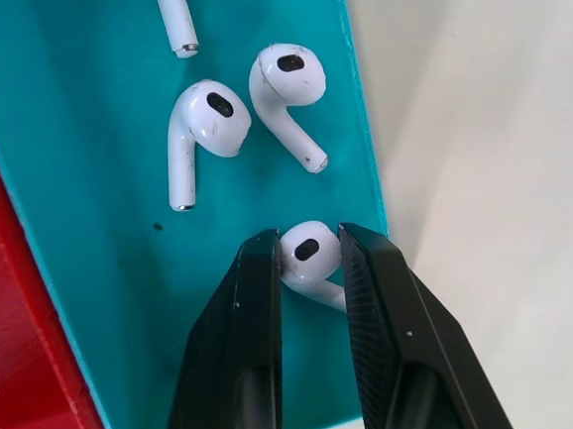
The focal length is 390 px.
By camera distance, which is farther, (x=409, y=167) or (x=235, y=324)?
(x=409, y=167)

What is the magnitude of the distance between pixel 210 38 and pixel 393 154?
0.06 metres

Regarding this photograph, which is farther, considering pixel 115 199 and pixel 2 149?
pixel 115 199

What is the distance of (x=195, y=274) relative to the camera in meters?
0.11

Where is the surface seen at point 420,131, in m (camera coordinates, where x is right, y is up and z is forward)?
(0.041, 0.025, 0.116)

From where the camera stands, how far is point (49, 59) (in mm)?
90

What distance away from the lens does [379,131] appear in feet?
0.37

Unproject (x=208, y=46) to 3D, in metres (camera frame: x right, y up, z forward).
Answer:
(-0.019, 0.041, 0.094)

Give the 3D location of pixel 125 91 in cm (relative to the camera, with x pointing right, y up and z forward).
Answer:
(-4.2, 3.2, 9.9)

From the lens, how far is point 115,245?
10.2 centimetres

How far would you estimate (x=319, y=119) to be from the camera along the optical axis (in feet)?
0.35

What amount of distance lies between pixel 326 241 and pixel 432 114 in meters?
0.05

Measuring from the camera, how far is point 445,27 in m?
0.11

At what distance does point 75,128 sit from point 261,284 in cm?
6.3

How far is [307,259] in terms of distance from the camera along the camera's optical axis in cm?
9.8

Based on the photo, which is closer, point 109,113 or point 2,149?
point 2,149

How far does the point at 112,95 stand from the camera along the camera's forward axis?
98mm

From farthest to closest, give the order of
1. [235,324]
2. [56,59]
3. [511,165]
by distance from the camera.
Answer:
1. [511,165]
2. [56,59]
3. [235,324]

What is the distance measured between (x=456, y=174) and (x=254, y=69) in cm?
7.2

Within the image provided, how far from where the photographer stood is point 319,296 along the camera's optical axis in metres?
0.11

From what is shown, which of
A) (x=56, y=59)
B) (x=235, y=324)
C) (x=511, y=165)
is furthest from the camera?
(x=511, y=165)

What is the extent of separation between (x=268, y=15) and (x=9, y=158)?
6.9 centimetres

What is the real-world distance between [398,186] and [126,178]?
0.258ft
